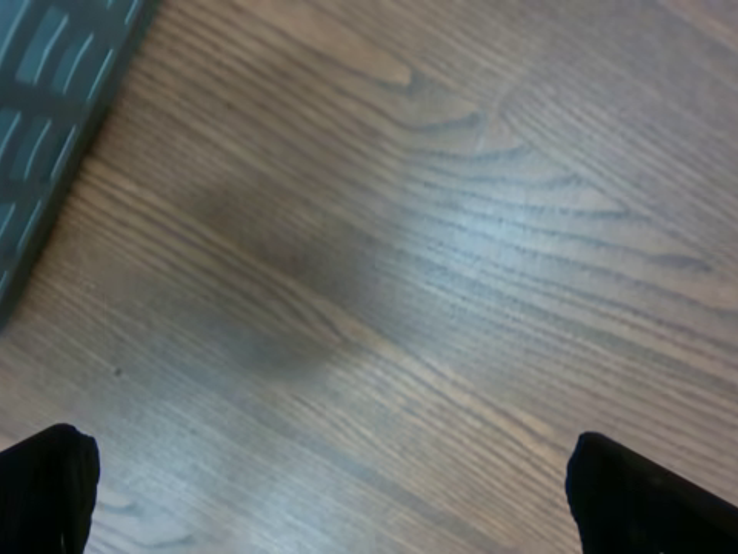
Prompt: Nearer to camera: pixel (69, 134), or pixel (196, 468)?
1. pixel (196, 468)
2. pixel (69, 134)
Response: 2.

Prompt: how far between pixel (614, 134) and pixel (205, 46)
1. 30.9 inches
2. 16.1 inches
3. 8.4 inches
4. 59.1 inches
Response: 3.

Prompt: Pixel (578, 497) or pixel (614, 134): which one is nearer the camera?
1. pixel (614, 134)
2. pixel (578, 497)
Response: 2.

Prompt: If you stretched a string from pixel (242, 299) straight to pixel (578, 497), how long would it be?
1. 8.0 inches
2. 5.1 inches
3. 12.5 inches
Response: 1.

